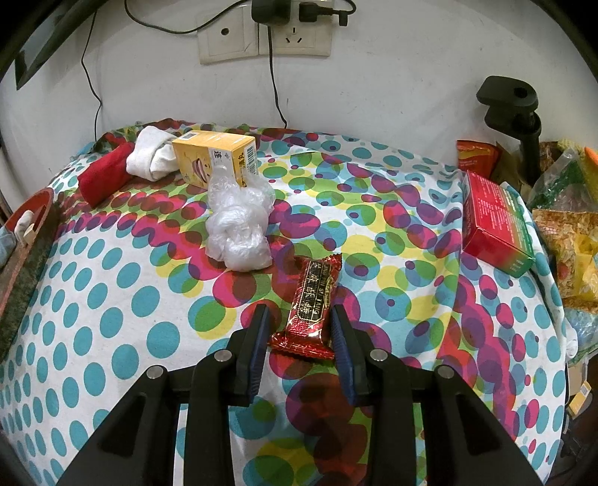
depth reading for the red box near (495, 232) (cm) = 14
the red snack packet near (314, 303) distance from viewpoint (cm) = 11
the dotted tablecloth near (112, 299) depth value (cm) = 13
